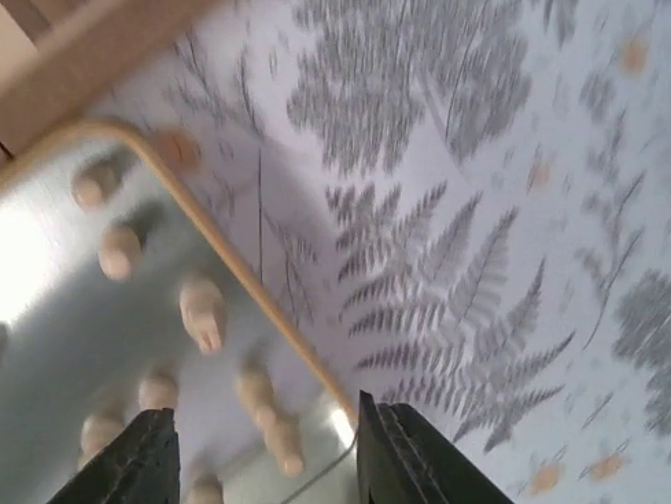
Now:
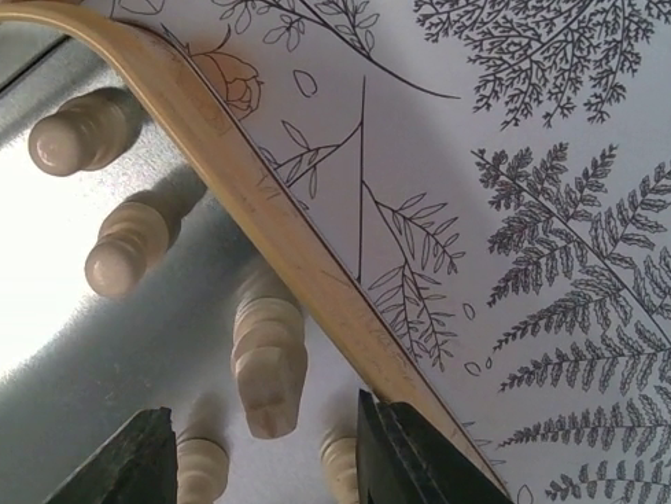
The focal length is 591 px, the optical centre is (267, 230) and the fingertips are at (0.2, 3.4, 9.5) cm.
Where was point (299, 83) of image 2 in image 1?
[223, 152]
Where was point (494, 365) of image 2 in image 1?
[344, 320]
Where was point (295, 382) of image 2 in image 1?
[221, 333]
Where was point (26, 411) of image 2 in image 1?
[43, 364]
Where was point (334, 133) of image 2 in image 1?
[243, 181]
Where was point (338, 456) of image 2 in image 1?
[256, 388]
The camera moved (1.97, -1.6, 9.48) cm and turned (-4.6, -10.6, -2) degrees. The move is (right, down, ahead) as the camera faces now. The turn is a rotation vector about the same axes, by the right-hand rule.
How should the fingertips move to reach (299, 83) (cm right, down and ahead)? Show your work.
In image 1: (223, 152)
Lens distortion: small
Without the rotation = (223, 152) rotated by (4.6, 10.6, 2) degrees = (337, 103)
Disparity in x = 337 - 299 = 38 px
Pixels from centre = 337 - 267 = 70 px
Depth = (focal length * move right - pixels from centre * move ahead) / disparity = (591 * 1.97 - 70 * 9.48) / 38 = (1164.27 - 663.6) / 38 = 500.67 / 38 = 13.2 cm
Right of the camera = (x - centre x) * depth / focal length = (299 - 267) * 13.2 / 591 = 0.7 cm
Down from the camera = (y - centre y) * depth / focal length = (83 - 230) * 13.2 / 591 = -3.3 cm
From the fingertips = (right, down, depth) - fingertips = (0.7, -3.3, 13.2) - (0.2, 3.4, 9.5) = (0.5, -6.7, 3.7) cm
Would the fingertips close on that exact spot? no
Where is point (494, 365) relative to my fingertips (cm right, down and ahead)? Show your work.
In image 1: (344, 320)
Lens distortion: small
Without the rotation = (344, 320) rotated by (4.6, 10.6, 2) degrees = (456, 279)
Disparity in y = 279 - 365 = -86 px
Pixels from centre = 279 - 230 = 49 px
Depth = (focal length * move down - pixels from centre * move ahead) / disparity = (591 * (-1.6) - 49 * 9.48) / (-86) = (-945.6 - 464.52) / (-86) = -1410.12 / (-86) = 16.4 cm
Right of the camera = (x - centre x) * depth / focal length = (494 - 267) * 16.4 / 591 = 6.3 cm
Down from the camera = (y - centre y) * depth / focal length = (365 - 230) * 16.4 / 591 = 3.7 cm
From the fingertips = (right, down, depth) - fingertips = (6.3, 3.7, 16.4) - (0.2, 3.4, 9.5) = (6.1, 0.3, 6.9) cm
Would the fingertips close on that exact spot? no
